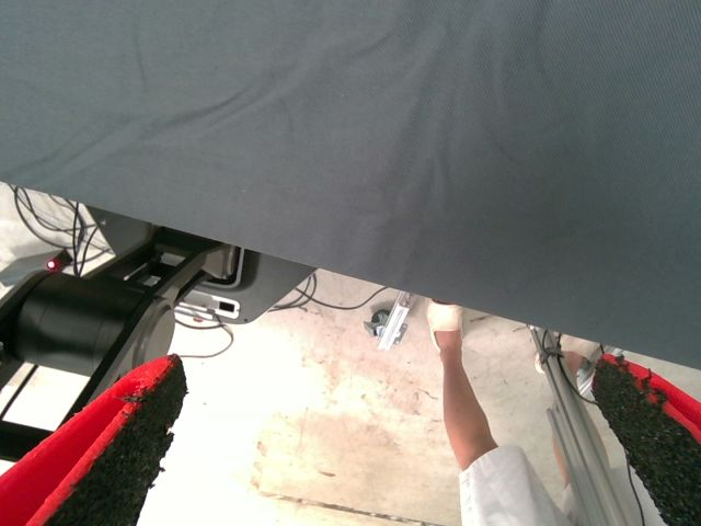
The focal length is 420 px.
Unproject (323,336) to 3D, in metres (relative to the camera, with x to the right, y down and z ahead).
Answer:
(-0.104, 0.228, 1.465)

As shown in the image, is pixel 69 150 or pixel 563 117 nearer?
pixel 563 117

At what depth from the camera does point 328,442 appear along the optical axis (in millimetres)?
1814

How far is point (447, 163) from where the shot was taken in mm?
227

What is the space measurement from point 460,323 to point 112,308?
1.002 m

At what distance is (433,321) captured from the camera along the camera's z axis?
1.297 metres

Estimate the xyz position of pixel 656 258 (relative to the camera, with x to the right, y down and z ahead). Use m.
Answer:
(0.180, -0.008, 0.248)

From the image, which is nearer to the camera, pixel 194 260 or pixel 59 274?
pixel 59 274

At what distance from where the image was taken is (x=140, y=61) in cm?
21.1

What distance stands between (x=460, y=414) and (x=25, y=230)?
136.4cm

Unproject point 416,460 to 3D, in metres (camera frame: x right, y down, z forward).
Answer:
(0.276, 0.830, 1.840)

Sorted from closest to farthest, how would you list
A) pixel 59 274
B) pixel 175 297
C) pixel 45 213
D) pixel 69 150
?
1. pixel 69 150
2. pixel 59 274
3. pixel 175 297
4. pixel 45 213

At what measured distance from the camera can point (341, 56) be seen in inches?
7.94

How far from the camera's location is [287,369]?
61.99 inches

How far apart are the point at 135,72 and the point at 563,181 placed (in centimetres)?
23.2

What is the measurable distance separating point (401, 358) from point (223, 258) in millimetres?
815

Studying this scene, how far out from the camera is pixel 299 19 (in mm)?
194

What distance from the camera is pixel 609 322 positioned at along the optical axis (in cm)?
27.7

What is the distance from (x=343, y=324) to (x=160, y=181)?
120.2 cm

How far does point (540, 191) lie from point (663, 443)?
0.590 ft

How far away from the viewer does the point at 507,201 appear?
0.237 metres

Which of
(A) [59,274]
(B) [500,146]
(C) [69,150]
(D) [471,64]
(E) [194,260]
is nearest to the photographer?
(D) [471,64]

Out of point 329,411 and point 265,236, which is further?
point 329,411
